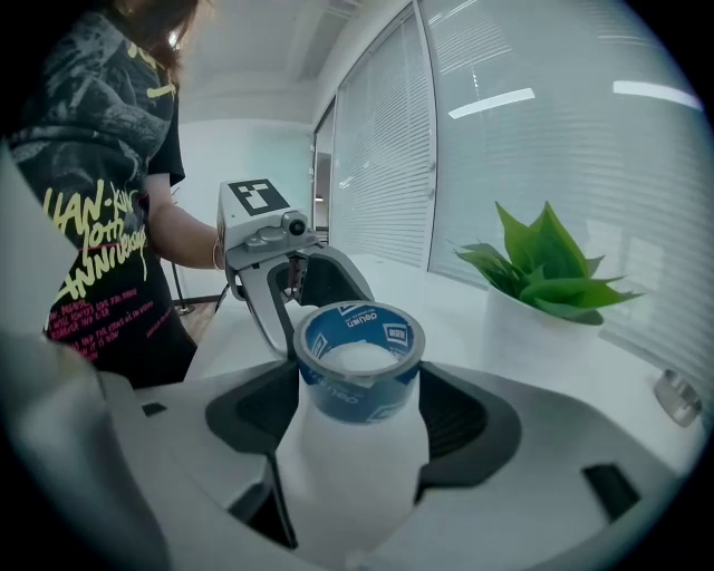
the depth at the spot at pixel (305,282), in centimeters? 20.3 cm
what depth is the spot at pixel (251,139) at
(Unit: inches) 61.0 in
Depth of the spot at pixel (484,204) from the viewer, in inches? 15.1 in
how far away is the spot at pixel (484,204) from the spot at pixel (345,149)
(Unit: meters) 1.143 m
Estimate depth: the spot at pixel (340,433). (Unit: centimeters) 9.9 cm
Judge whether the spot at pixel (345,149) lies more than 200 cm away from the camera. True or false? False
